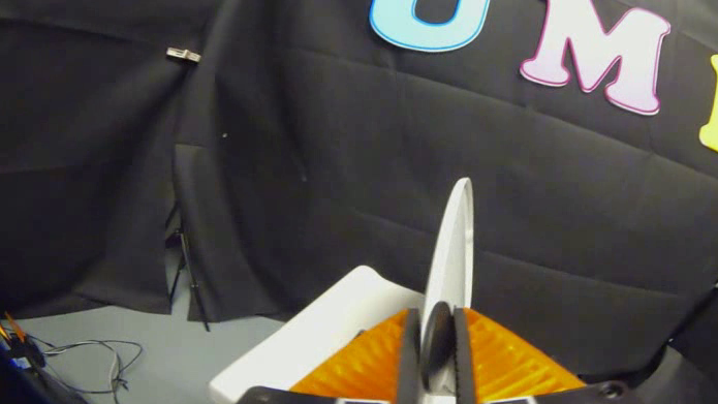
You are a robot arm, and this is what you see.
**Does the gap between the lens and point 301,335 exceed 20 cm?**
yes

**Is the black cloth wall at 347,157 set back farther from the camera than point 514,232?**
yes

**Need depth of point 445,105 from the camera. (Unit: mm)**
717 mm.

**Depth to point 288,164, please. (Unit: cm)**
Roughly 91.9 cm from the viewpoint.

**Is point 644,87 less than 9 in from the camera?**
no

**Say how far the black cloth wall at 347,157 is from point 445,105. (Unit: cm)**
About 28.1 cm, straight-line.

